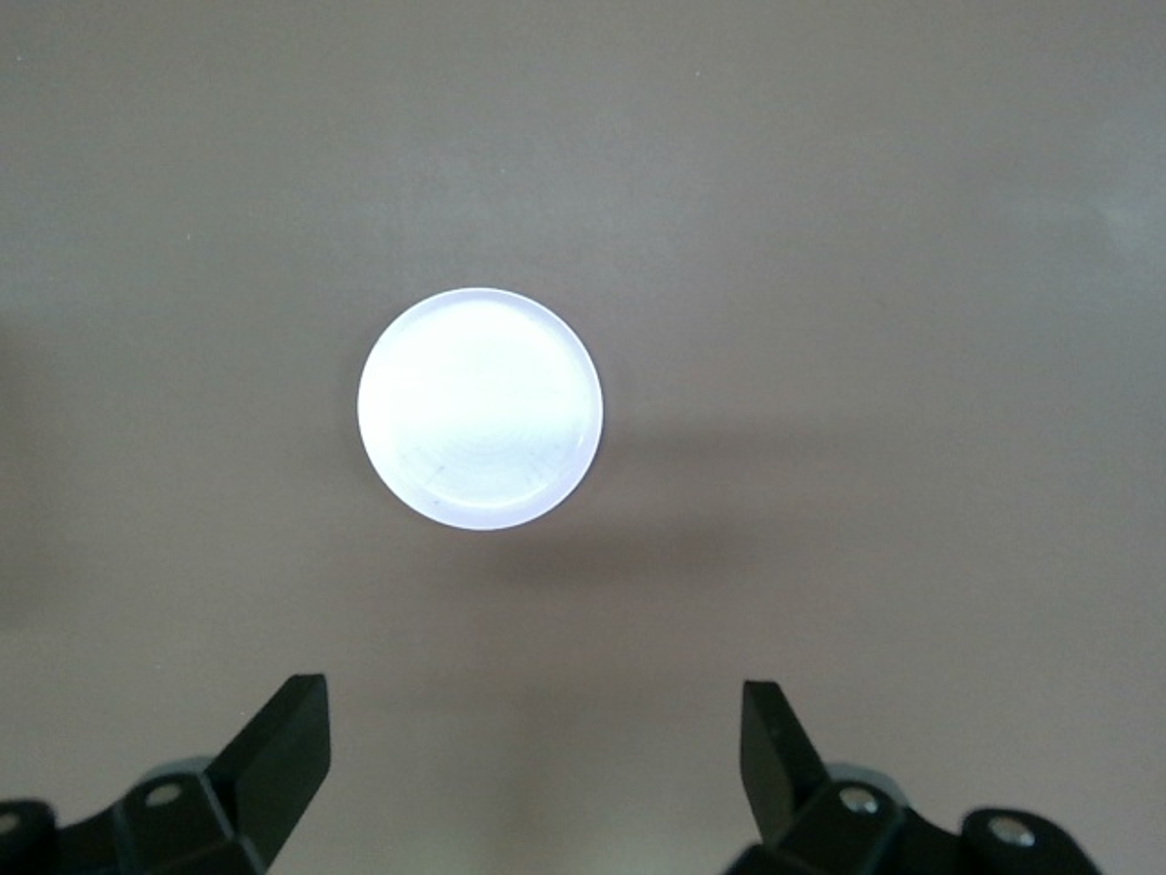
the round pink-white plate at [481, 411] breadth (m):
0.187
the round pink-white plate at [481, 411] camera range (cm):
55.1
